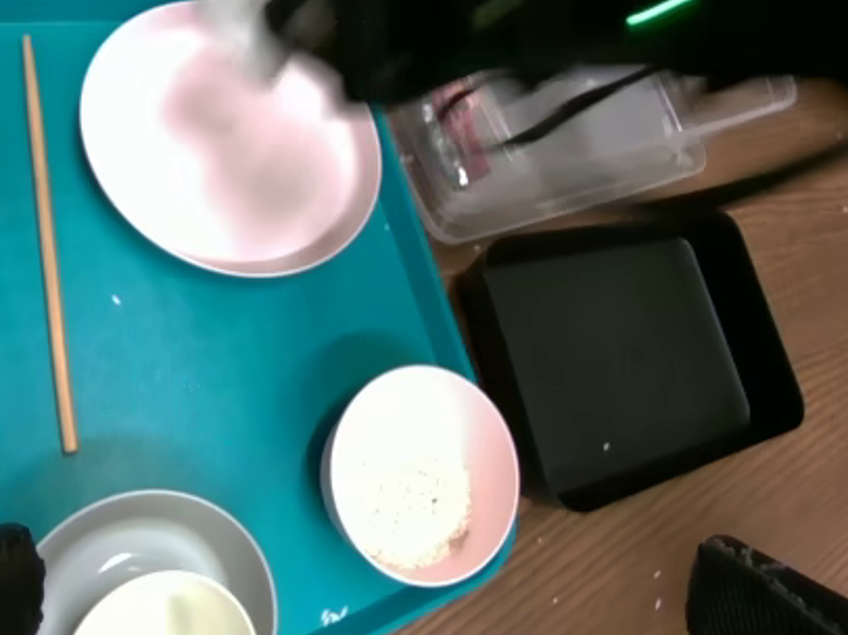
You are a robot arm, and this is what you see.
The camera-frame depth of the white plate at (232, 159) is 425 millimeters.
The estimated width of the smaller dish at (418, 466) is 121 millimeters.
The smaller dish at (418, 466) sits 411 millimeters from the camera.
